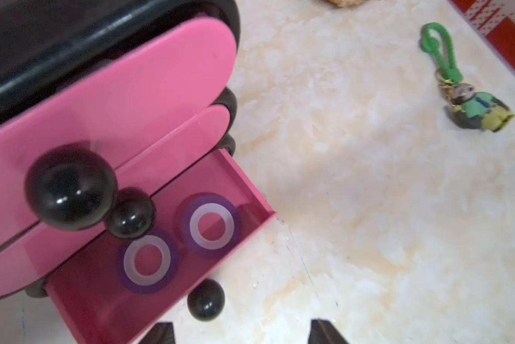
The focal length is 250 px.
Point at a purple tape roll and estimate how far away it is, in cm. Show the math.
Location: (143, 284)
Endpoints: (120, 279), (177, 248)
Size in pixels = sqrt((177 - 120)^2 + (279 - 248)^2) = 65 px
Real size: about 5.3 cm
Depth = focal length * real size / size in pixels = 250 * 5.3 / 65 = 20.4 cm
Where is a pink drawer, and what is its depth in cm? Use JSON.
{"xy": [109, 298], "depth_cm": 20.7}
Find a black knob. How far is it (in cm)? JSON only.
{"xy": [70, 179], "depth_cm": 8.3}
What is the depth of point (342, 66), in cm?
29.3
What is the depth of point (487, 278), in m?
0.240
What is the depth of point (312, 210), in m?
0.249
